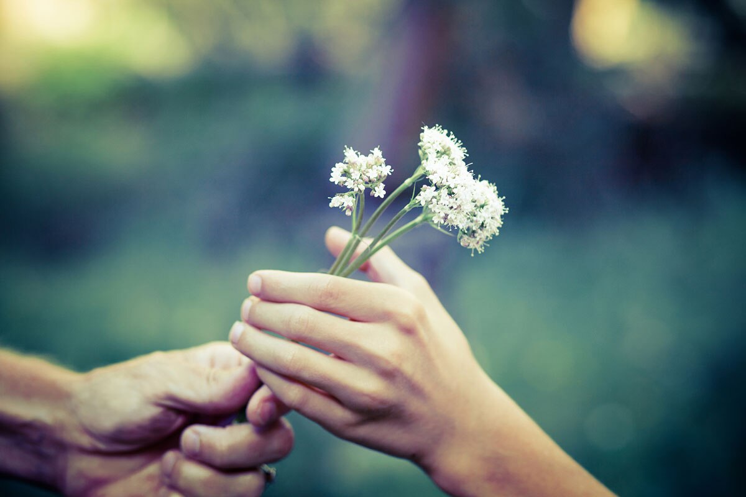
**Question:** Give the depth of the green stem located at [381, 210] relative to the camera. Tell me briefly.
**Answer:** Estimated at 10.7 in.

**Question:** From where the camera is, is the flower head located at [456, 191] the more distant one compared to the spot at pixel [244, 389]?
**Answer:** no

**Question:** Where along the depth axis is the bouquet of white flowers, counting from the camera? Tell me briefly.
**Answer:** Approximately 10.1 in.

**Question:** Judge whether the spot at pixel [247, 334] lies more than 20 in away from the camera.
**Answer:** no

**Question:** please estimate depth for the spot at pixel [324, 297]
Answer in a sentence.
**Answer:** The spot at pixel [324, 297] sits about 10.2 in away.

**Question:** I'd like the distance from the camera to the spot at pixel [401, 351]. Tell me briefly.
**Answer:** About 10.3 in.

